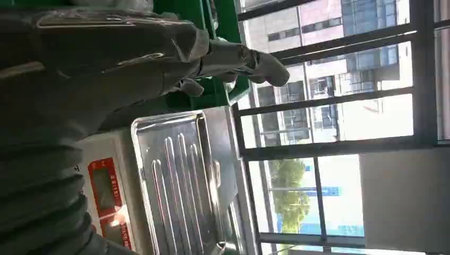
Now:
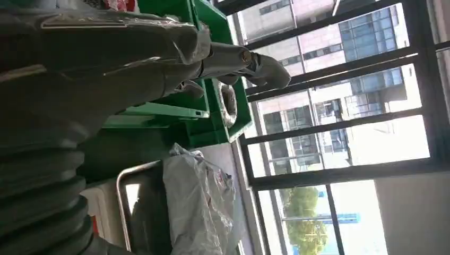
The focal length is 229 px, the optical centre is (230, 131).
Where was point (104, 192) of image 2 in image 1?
[119, 137]
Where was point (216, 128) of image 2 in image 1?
[216, 91]
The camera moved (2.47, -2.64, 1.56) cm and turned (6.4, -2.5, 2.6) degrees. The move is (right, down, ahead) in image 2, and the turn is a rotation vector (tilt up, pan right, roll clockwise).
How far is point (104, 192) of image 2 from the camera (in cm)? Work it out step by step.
In image 1: (119, 137)
Lens distortion: small
Without the rotation = (119, 137) rotated by (-6.4, 2.5, -2.6) degrees = (131, 167)
Disparity in x = 131 − 104 = 27 px
Pixels from centre = 131 − 230 = -99 px
Depth = (focal length × move right − pixels from centre × move ahead) / disparity = (229 × 2.47 − (-99) × 1.56) / 27 = (565.63 − (-154.44)) / 27 = 720.07 / 27 = 26.7 cm
